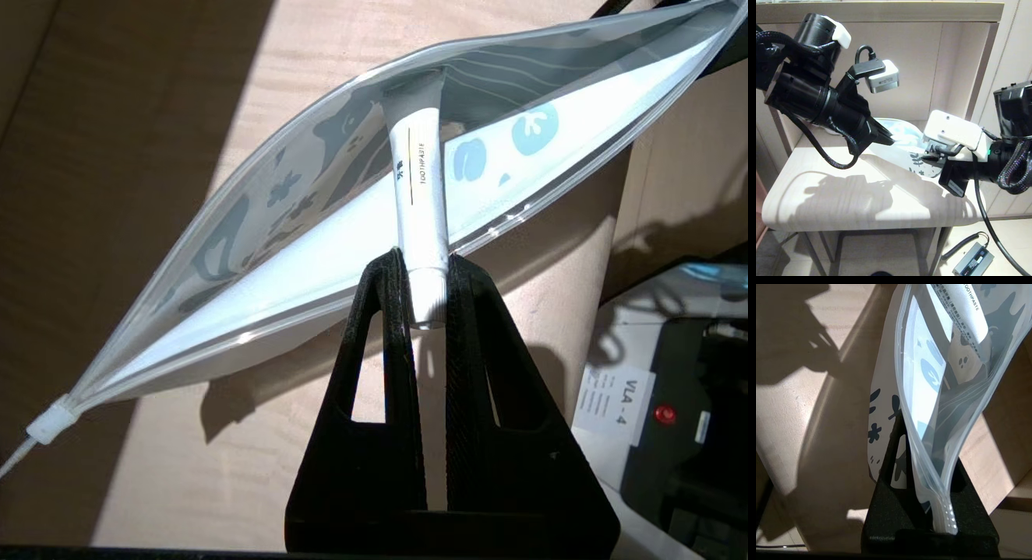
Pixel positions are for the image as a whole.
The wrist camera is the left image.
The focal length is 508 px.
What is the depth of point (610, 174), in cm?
25.3
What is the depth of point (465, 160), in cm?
14.0
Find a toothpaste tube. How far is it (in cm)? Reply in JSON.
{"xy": [419, 195], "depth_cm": 12.2}
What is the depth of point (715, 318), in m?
0.700
